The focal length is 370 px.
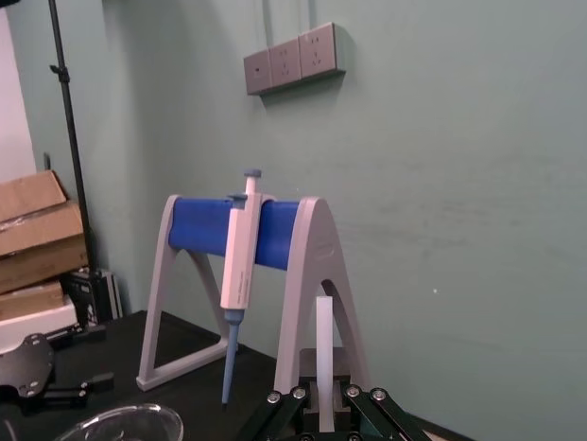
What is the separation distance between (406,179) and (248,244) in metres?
0.414

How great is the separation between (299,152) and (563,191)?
512 millimetres

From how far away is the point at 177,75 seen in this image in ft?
3.704

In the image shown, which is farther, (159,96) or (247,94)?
(159,96)

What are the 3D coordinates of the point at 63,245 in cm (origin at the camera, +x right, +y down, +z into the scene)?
(-101.4, 11.1, 164.9)

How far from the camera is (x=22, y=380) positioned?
35.4 centimetres

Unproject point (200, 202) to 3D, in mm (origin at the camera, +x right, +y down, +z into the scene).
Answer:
(-123, -24, 497)

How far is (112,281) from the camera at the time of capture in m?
1.596

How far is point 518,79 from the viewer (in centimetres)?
55.0

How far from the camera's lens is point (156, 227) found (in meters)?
1.359

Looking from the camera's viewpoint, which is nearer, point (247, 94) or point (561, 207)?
point (561, 207)

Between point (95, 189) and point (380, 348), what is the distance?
145.1cm

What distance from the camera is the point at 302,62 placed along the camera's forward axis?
2.503 ft

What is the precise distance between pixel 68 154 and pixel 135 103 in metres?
0.831

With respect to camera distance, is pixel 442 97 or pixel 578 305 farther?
pixel 442 97

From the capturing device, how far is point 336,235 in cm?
36.9

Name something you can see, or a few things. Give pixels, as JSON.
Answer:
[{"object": "rod", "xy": [324, 341]}]

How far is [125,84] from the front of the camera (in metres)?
1.356
